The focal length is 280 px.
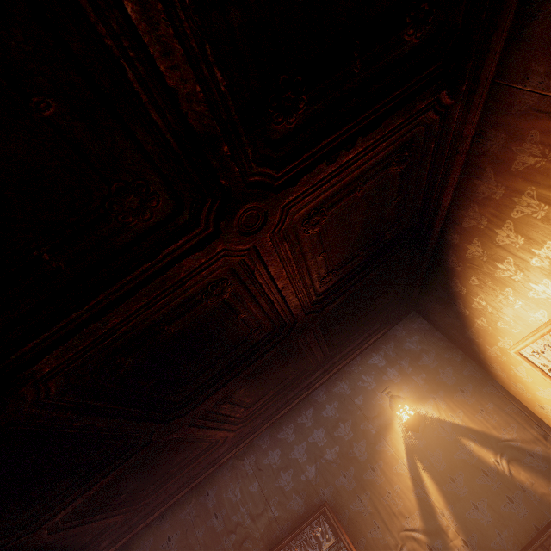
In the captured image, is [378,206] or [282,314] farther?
[282,314]

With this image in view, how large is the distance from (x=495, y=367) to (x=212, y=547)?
4.98 metres

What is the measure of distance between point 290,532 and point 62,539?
2.93 m

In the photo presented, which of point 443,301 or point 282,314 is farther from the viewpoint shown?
point 443,301

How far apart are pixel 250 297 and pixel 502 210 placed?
2341 millimetres

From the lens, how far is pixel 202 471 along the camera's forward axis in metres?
4.63

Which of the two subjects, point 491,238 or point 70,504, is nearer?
point 491,238

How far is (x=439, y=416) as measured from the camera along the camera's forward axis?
4.20 metres

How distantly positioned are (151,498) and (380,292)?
477cm

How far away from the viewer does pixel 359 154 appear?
1.92 metres

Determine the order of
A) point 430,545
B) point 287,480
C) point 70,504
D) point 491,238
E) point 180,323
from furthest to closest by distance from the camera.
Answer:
point 287,480 > point 430,545 > point 70,504 > point 491,238 > point 180,323

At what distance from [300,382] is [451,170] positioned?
380 centimetres

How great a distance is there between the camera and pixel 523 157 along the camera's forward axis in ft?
6.70

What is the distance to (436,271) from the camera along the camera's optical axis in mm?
3781

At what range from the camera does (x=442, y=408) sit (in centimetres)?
423

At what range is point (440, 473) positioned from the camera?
3.87 meters

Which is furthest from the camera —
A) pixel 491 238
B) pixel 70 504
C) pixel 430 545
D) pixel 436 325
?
pixel 436 325

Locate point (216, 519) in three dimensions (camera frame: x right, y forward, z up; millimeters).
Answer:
(-917, 4285, -3796)

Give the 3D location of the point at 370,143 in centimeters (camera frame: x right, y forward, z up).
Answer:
(66, 191, 92)

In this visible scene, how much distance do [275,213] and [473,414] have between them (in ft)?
14.6

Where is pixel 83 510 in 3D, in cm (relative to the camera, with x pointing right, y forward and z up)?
(-225, 322, -275)

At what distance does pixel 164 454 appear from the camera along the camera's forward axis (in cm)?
347

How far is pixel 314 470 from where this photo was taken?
4.27 metres
